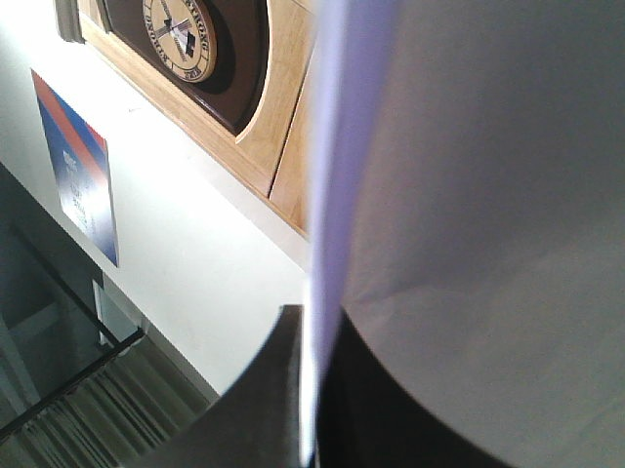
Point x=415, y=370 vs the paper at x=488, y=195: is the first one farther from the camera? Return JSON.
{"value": true}
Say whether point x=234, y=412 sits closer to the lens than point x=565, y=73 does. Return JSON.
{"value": true}
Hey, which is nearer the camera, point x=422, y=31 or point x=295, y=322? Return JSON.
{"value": "point x=295, y=322"}
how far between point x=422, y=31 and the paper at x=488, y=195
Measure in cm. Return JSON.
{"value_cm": 9.4}
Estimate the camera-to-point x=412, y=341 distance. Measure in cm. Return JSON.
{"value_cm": 31.2}
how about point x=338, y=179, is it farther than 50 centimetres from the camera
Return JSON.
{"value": false}
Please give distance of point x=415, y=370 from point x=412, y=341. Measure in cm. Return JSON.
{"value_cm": 3.6}
